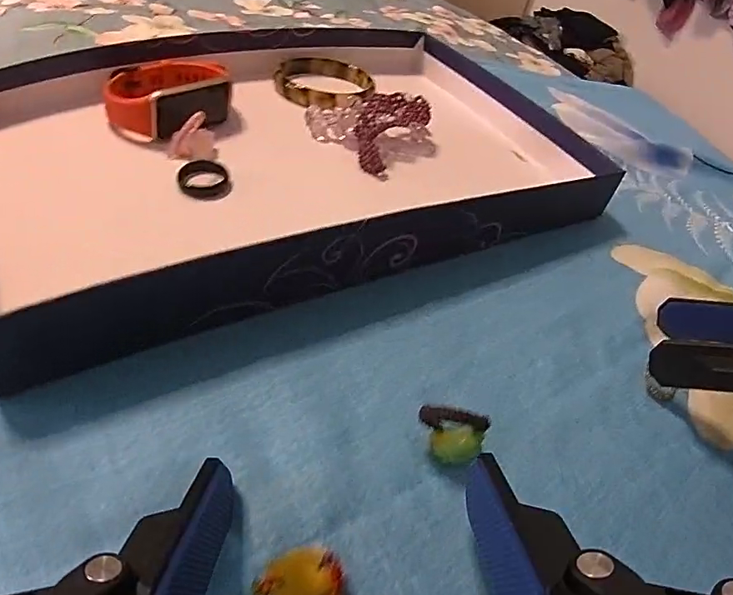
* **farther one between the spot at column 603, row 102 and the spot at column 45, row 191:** spot at column 603, row 102
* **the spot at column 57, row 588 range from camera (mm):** 62
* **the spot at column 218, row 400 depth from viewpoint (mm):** 139
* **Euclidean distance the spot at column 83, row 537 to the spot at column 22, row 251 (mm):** 111
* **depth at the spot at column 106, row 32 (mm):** 430
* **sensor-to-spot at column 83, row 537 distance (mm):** 101
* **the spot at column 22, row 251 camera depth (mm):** 158
